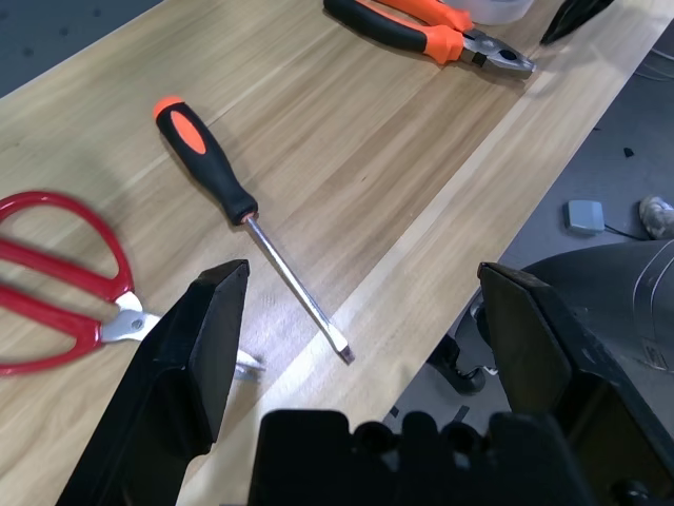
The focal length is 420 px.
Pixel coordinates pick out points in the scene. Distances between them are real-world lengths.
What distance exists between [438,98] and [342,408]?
0.690 ft

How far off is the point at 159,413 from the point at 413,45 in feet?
0.944

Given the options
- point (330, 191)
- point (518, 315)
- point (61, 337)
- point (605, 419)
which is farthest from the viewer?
point (330, 191)

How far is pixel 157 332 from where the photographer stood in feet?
0.283

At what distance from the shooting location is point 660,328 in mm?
307

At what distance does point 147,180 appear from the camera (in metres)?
0.242

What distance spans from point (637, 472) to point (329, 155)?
0.222m

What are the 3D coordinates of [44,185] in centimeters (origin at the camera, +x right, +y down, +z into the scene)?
(-16.4, -3.8, 23.5)

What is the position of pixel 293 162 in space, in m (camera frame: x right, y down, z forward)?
(-0.024, -0.055, 0.255)

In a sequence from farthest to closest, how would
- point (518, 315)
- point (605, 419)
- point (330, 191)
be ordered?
point (330, 191)
point (518, 315)
point (605, 419)

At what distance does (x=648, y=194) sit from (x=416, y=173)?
1.069 m

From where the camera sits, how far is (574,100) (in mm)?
296

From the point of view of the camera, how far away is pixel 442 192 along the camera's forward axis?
0.257 m

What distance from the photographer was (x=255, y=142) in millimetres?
258

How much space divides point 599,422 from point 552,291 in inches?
1.29

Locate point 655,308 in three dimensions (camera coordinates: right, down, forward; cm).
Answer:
(24.5, 4.3, 30.8)

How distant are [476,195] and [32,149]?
267 mm

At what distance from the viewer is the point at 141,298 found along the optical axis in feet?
0.711

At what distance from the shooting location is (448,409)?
2.531ft

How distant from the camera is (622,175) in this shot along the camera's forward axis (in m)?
1.039

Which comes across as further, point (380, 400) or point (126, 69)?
point (126, 69)

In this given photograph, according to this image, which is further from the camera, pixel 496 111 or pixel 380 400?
pixel 496 111

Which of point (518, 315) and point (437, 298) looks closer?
point (518, 315)
